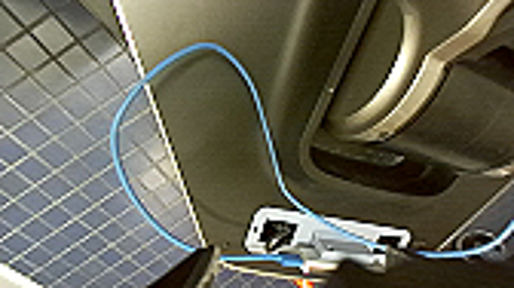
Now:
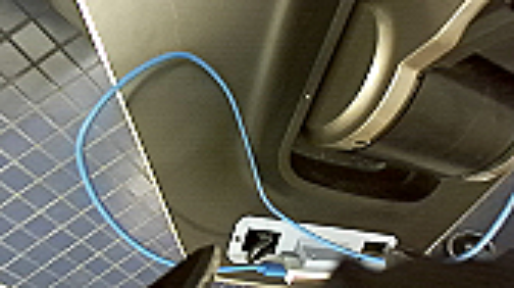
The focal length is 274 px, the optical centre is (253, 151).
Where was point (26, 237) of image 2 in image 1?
[42, 228]
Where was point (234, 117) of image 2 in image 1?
[255, 108]
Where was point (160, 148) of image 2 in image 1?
[184, 138]
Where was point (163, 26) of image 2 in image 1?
[191, 17]
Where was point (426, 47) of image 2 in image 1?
[456, 38]
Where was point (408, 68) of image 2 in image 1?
[435, 59]
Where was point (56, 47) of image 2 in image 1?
[74, 41]
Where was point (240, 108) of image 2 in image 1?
[261, 99]
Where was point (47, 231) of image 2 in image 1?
[62, 222]
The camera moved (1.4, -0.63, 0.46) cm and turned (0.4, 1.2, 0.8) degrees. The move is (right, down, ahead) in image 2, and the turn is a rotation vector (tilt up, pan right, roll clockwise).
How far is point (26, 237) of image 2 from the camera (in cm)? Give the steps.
Match in image 1: (42, 228)
Lens distortion: small
Corrected for the turn = (42, 228) rotated by (-0.4, -1.2, -0.8) degrees = (33, 234)
Disparity in x = 33 - 26 = 7 px, too small to triangulate
Estimated depth ≈ 58.9 cm
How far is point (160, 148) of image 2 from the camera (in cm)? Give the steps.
Match in image 1: (184, 138)
Lens distortion: small
Corrected for the turn = (184, 138) rotated by (-0.4, -1.2, -0.8) degrees = (178, 141)
Disparity in x = 178 - 160 = 18 px
Pixels from centre = 178 - 253 = -75 px
Depth = (focal length × move right - pixels from centre × move ahead) / disparity = (274 × 1.4 - (-75) × 0.46) / 18 = (383.6 - (-34.5)) / 18 = 418.1 / 18 = 23.2 cm
